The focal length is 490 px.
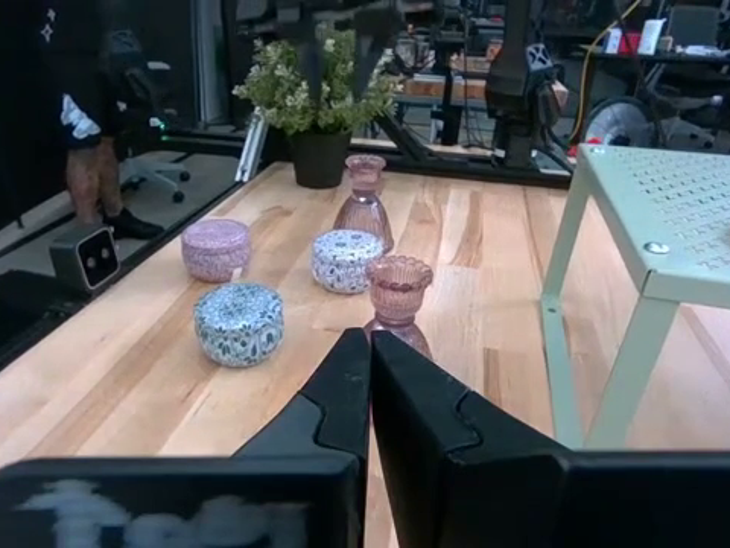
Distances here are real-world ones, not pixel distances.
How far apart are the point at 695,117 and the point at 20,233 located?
14.990 ft

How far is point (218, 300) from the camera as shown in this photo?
0.342m

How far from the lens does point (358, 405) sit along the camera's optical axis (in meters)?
0.071

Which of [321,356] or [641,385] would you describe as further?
[321,356]

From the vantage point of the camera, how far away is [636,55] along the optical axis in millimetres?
3560

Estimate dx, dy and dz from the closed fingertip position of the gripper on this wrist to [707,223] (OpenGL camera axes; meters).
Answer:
(0.165, 0.044, -0.144)

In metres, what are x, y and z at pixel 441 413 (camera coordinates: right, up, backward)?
(0.011, -0.020, -0.071)

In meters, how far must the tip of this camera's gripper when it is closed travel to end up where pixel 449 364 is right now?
0.263

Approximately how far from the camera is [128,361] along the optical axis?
341 mm

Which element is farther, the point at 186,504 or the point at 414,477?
the point at 414,477

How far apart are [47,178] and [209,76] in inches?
53.31

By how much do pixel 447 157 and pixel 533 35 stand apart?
0.204 meters

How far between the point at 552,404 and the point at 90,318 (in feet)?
1.145

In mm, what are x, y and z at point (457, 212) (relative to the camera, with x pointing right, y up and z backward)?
(113, 76, -626)

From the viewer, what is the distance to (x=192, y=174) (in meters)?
3.342

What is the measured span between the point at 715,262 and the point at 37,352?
40.7 cm

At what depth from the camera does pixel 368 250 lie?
0.427 metres

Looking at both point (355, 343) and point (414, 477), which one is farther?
point (355, 343)

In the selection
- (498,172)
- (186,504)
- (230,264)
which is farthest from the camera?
(498,172)

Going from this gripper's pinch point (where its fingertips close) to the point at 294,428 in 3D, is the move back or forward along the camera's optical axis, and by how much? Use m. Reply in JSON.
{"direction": "back", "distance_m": 0.045}

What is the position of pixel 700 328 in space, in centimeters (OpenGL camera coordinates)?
(27.3, -4.4, -42.2)

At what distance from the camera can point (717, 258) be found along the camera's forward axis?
218 millimetres

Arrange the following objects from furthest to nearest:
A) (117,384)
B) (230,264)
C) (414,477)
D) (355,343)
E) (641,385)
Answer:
(230,264), (117,384), (641,385), (355,343), (414,477)

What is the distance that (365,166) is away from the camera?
0.499 m

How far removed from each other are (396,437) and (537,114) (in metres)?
0.693

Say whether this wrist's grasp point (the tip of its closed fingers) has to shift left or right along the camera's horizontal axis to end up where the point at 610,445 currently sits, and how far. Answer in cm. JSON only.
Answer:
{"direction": "right", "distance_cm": 11.1}

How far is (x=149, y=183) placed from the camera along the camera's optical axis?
315.8cm
